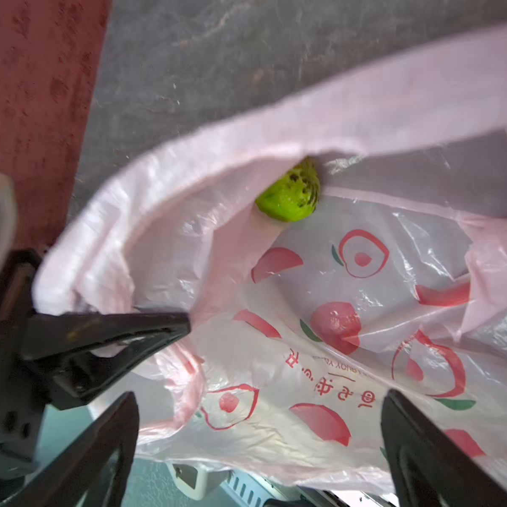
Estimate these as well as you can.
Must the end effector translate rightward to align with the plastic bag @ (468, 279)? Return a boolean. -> true
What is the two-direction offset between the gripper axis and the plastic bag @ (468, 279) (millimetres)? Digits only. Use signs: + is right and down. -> (+189, +49)
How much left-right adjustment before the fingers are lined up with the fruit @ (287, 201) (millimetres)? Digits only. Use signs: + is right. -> +35
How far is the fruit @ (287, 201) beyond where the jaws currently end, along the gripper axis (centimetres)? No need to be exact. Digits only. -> 22
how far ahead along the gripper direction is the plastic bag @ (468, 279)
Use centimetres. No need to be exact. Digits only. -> 15
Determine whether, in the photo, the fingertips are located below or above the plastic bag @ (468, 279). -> below
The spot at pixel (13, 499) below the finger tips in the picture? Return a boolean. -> true
